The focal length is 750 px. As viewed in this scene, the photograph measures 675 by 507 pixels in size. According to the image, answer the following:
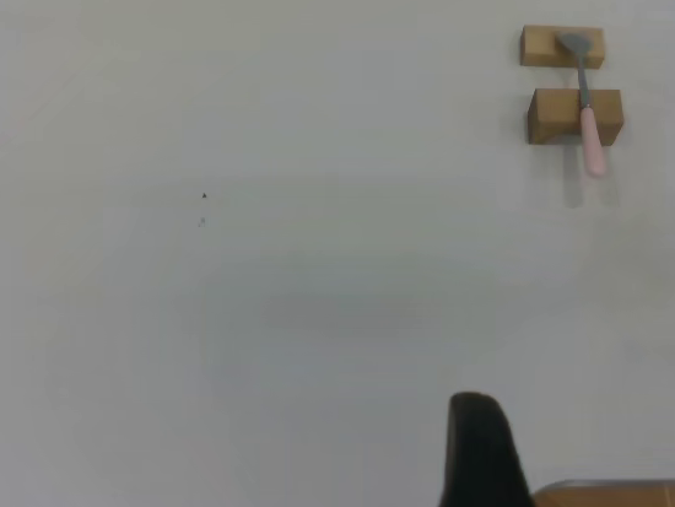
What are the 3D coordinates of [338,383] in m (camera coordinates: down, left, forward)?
(0.085, 0.000, 0.490)

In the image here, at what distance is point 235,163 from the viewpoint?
22.63 inches

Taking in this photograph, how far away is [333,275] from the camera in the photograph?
0.527m

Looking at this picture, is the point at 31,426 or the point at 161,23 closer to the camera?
the point at 31,426

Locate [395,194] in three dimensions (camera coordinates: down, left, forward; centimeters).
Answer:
(-4.4, -4.3, 55.7)

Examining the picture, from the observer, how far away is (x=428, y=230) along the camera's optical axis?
1.776ft

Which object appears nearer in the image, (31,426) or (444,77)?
(31,426)

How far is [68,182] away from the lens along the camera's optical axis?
573 mm

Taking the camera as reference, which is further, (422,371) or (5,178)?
(5,178)

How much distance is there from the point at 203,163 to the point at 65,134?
4.45 inches

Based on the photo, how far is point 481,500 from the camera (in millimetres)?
94

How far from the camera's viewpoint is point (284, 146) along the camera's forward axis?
1.906 ft

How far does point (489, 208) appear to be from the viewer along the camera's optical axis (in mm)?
548

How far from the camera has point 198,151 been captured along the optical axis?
22.90 inches

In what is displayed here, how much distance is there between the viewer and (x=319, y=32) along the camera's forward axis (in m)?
0.634

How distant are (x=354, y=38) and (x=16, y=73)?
0.276 m

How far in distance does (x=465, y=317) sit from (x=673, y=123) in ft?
0.755

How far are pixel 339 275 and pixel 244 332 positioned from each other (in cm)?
7.7

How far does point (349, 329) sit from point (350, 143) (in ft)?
0.508

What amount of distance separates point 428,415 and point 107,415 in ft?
1.356

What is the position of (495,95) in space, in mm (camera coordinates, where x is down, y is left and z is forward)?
(-125, -124, 596)
